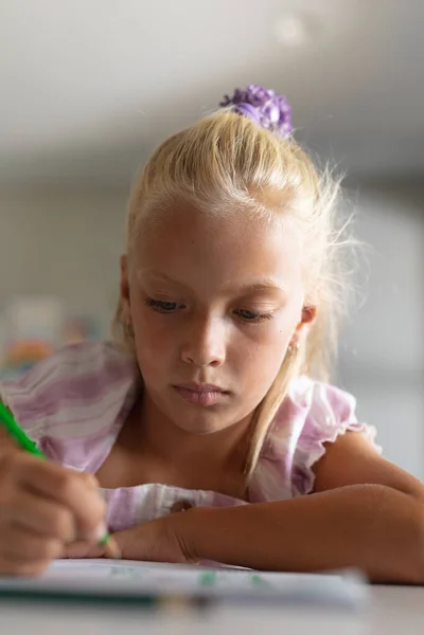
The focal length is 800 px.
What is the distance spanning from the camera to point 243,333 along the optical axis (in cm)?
63

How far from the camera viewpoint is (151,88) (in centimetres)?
132

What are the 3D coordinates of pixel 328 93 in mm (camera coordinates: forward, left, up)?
(1316, -190, 368)

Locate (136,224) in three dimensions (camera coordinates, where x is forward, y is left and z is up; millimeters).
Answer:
(693, 65, 80)

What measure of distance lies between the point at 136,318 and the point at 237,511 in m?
0.18

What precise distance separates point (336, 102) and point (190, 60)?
0.90 feet

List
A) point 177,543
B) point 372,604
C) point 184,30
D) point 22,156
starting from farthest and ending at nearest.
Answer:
point 22,156, point 184,30, point 177,543, point 372,604

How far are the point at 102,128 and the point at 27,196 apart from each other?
19.0 inches

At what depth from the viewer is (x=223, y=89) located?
1328 millimetres

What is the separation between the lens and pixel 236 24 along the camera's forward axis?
3.60ft

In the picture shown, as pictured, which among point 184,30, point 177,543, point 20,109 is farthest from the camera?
point 20,109

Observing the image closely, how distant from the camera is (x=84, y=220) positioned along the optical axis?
6.31ft

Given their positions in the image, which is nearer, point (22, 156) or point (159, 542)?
point (159, 542)

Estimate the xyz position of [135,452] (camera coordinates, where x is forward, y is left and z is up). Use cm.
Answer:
(72, 7, -12)

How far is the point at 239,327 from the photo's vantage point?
62 centimetres

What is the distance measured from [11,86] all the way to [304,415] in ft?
2.88

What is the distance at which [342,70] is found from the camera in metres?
1.23

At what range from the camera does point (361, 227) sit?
168 cm

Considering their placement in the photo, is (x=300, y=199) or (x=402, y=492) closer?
(x=402, y=492)

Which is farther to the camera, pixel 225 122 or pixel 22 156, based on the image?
pixel 22 156

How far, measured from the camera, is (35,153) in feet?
5.49

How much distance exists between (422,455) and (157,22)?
96 cm

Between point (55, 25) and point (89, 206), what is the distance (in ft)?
2.69
